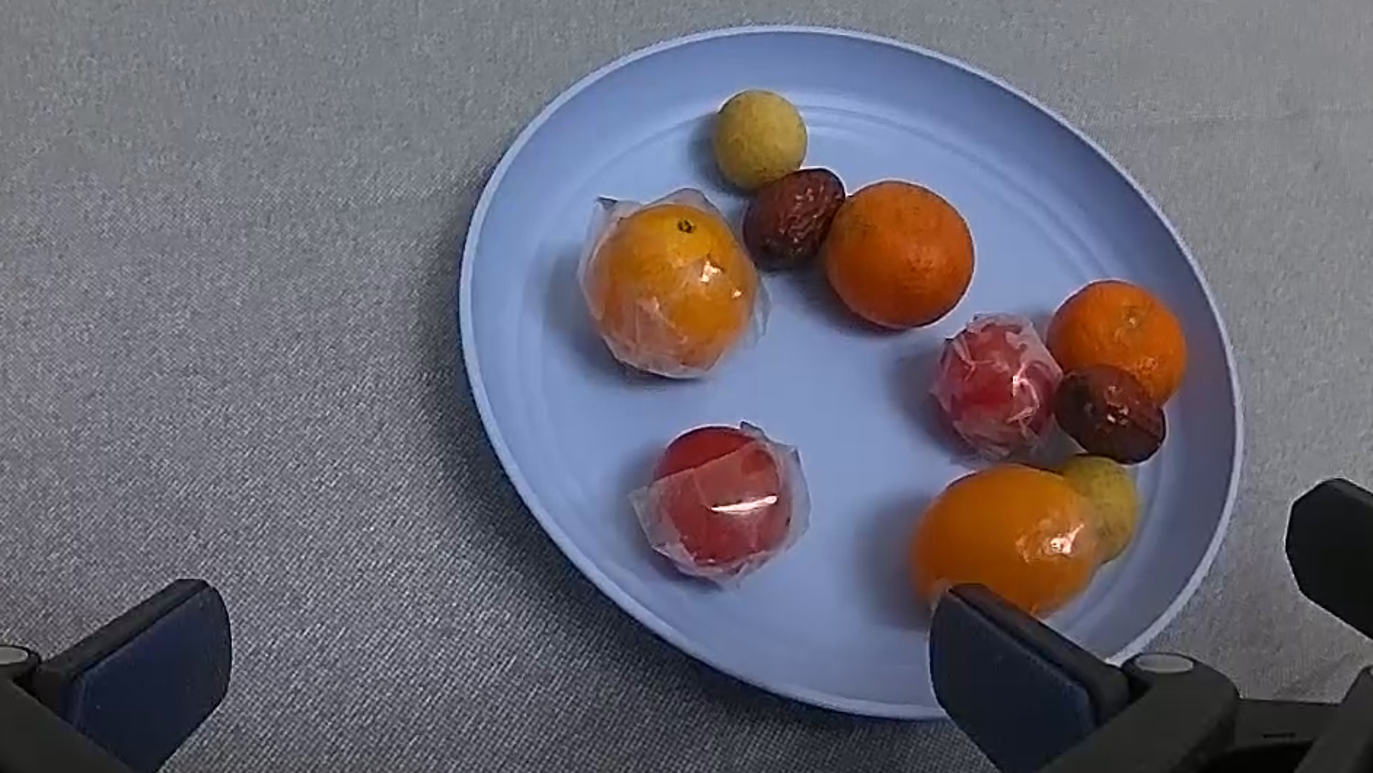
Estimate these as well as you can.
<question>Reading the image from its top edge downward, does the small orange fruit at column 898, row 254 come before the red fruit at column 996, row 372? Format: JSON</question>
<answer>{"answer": "yes"}</answer>
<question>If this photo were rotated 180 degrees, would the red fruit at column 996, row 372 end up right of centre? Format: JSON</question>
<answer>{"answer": "no"}</answer>
